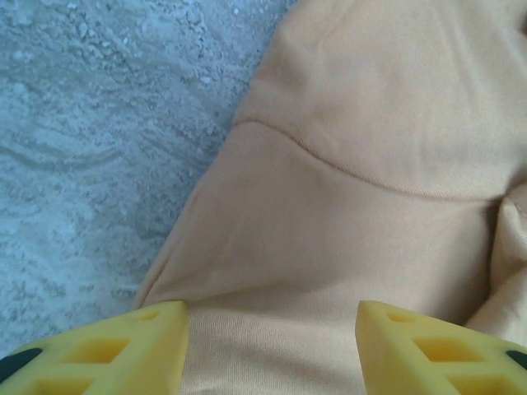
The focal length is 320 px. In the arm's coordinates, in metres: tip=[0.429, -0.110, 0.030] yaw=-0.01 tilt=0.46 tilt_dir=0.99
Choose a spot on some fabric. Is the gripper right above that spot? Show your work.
Fabric: at (357, 183)
Where the gripper would land: (263, 306)
Error right in the picture ≈ 0.031 m
Error up in the picture ≈ 0.039 m
Picture right, in the arm's axes = (cos(yaw), sin(yaw)) = (cos(-0.01), sin(-0.01)) = (1.000, -0.010)
Picture up, in the arm's axes = (-sin(yaw), cos(yaw)) = (0.010, 1.000)
Move = error right × picture right + error up × picture up = 0.031 × (1.000, -0.010) + 0.039 × (0.010, 1.000) = (0.031, 0.039) m
New position = tip + move = (0.429, -0.110) + (0.031, 0.039) = (0.460, -0.071) m
Length of the move = √(0.031² + 0.039²) = 0.050 m
Lined up (within 0.02 m)? 0.050 ≥ 0.02, so no
